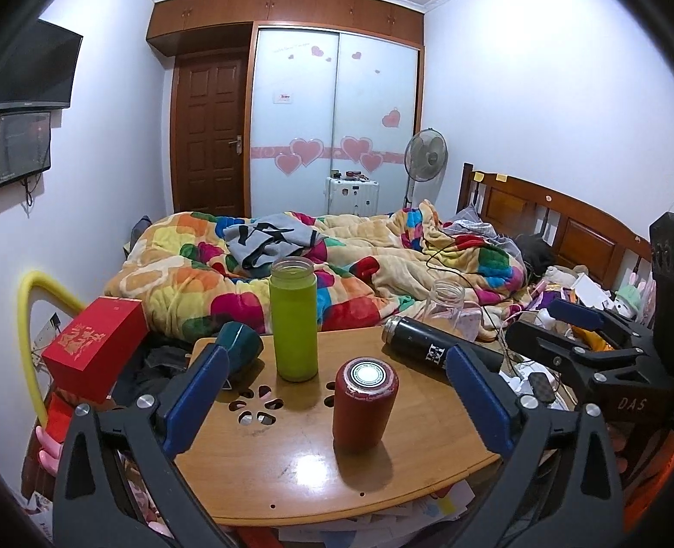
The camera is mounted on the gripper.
[request] What's the distance to the wooden table @ (x=424, y=462) from the camera position? In meters, please.
[reply] ~0.256 meters.
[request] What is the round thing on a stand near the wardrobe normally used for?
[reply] Blowing air to cool people
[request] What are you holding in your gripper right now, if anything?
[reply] Nothing
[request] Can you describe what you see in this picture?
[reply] A cluttered bedroom with a colourful blanket on a bed, and a small wooden table in front holding several bottles and cups between gripper jaws.
